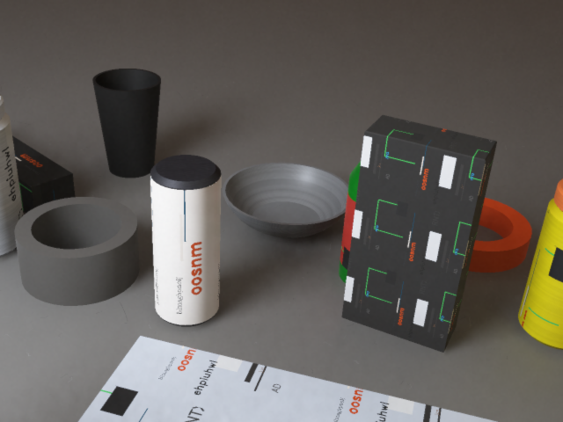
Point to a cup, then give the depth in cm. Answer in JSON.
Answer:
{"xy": [128, 119], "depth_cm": 76.7}

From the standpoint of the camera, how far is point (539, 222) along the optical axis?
2.541ft

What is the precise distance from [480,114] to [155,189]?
0.643m

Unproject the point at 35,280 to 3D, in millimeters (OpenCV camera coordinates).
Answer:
(-205, 58, 602)

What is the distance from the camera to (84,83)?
3.477ft

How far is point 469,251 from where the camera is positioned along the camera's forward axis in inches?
21.75

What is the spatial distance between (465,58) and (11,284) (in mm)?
912

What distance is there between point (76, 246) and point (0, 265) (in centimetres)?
6.9

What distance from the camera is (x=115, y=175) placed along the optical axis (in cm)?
81.3

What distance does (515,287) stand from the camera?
2.189 ft

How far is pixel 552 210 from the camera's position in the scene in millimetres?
557

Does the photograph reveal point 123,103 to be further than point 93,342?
Yes

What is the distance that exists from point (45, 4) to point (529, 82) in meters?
0.920

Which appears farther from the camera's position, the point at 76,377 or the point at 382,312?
the point at 382,312

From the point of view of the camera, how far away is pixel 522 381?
1.826 ft

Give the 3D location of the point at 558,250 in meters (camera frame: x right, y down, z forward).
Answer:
(0.212, 0.030, 0.554)

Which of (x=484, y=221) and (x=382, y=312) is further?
(x=484, y=221)

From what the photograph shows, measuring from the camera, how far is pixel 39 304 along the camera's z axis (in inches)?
23.84
